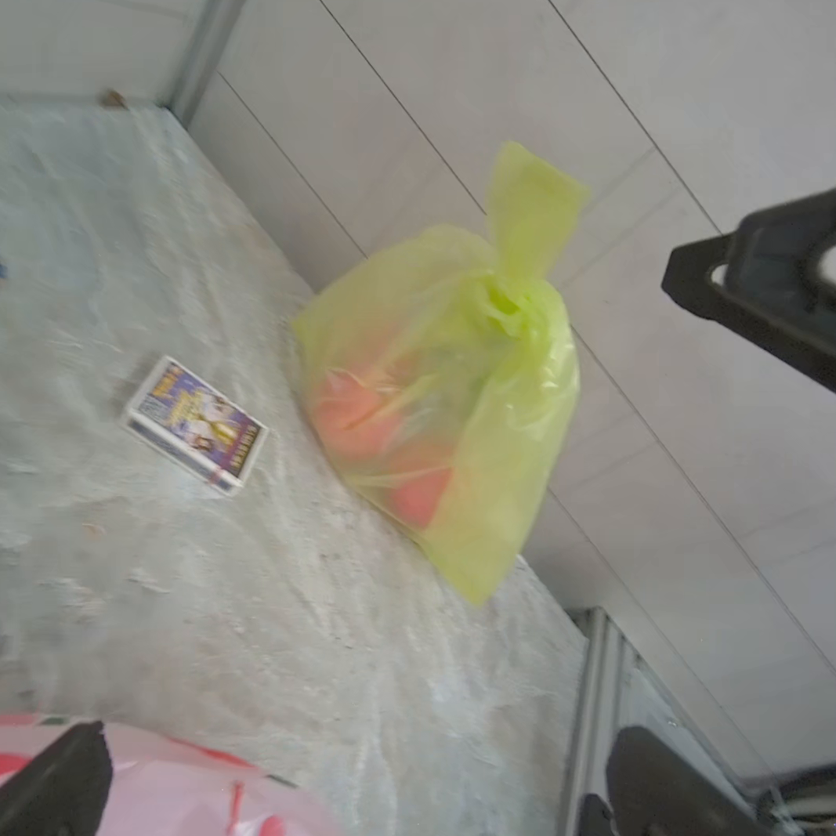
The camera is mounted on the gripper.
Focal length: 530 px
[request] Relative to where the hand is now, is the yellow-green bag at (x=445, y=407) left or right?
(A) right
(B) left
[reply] (A) right
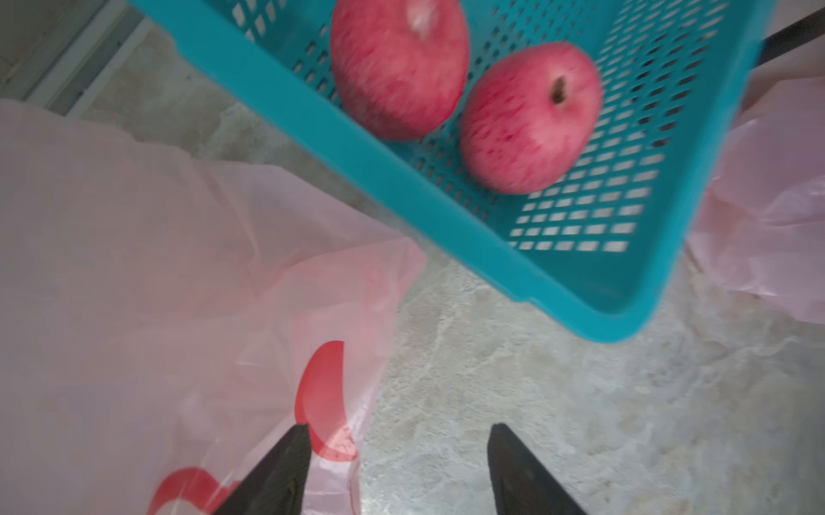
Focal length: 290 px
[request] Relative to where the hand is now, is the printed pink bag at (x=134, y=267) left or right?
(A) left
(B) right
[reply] (A) left
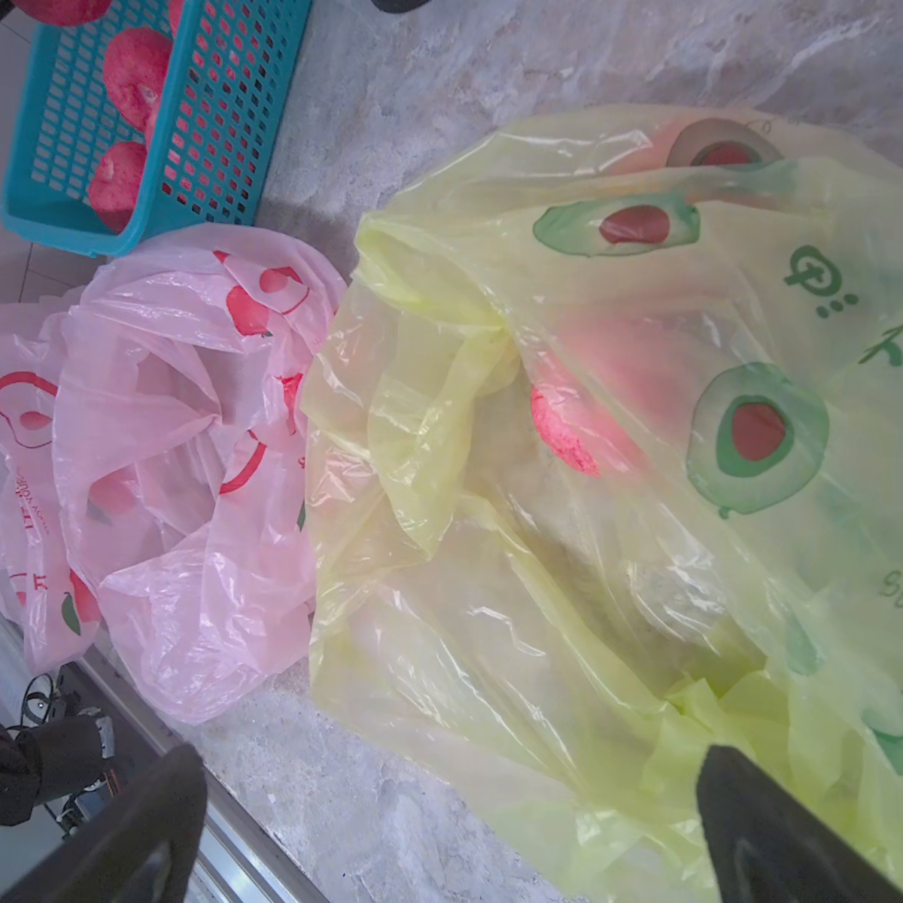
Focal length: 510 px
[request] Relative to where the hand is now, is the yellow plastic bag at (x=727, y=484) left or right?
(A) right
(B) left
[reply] (A) right
